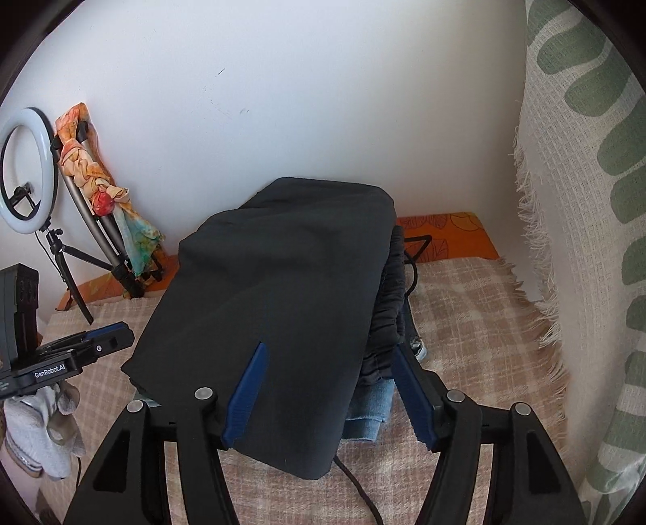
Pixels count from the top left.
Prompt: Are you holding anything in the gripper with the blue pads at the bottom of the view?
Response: No, the jaws are open and there is nothing gripped between them.

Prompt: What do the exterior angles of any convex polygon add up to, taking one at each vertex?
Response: They always add up to 360 degrees.

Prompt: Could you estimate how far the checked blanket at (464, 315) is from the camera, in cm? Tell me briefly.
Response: It's roughly 21.3 cm from the lens.

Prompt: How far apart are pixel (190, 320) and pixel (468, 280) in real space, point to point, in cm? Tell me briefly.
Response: roughly 28.4 cm

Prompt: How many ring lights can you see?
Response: Just one.

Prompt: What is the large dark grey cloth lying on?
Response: It is lying on top of other folded clothes, on a checked beige cover.

